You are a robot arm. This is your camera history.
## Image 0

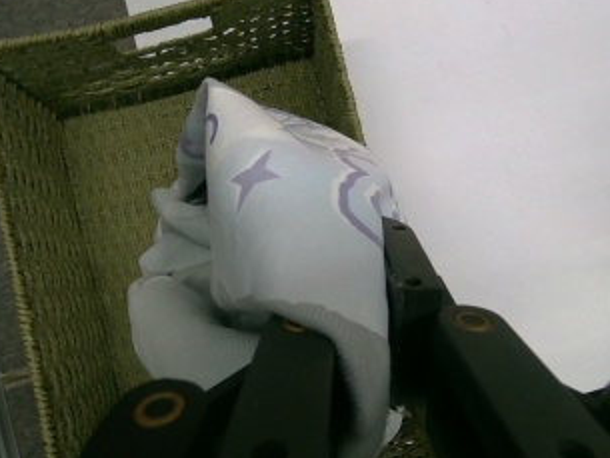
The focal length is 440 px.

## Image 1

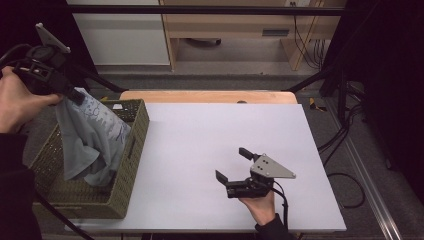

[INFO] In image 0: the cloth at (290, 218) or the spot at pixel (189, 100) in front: The cloth at (290, 218).
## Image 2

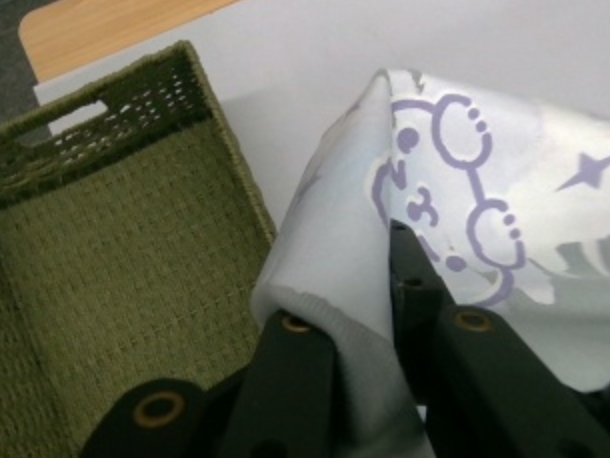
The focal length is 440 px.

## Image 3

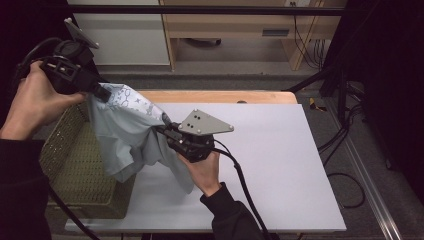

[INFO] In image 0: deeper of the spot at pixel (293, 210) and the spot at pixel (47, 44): The spot at pixel (47, 44).
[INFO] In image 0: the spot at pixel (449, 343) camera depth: 7 cm.
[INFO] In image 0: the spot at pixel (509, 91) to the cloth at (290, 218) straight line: 42 cm.
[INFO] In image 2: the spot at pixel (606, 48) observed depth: 47 cm.
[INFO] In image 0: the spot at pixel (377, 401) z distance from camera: 7 cm.
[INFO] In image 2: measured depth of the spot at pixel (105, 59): 46 cm.
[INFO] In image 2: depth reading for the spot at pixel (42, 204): 43 cm.
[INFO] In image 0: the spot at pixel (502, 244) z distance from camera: 42 cm.
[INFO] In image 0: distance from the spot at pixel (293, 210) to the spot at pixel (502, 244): 38 cm.
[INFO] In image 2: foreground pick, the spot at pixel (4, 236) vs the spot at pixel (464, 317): The spot at pixel (464, 317).
